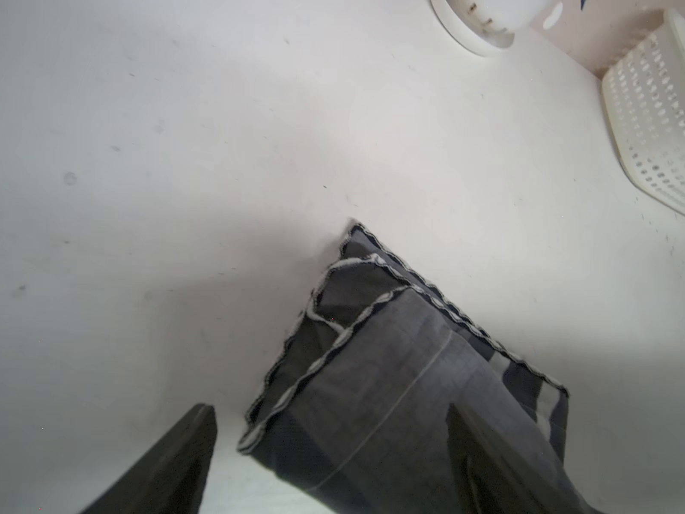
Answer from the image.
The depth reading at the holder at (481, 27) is 287mm.
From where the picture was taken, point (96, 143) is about 133mm away.
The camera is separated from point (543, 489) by 63mm.
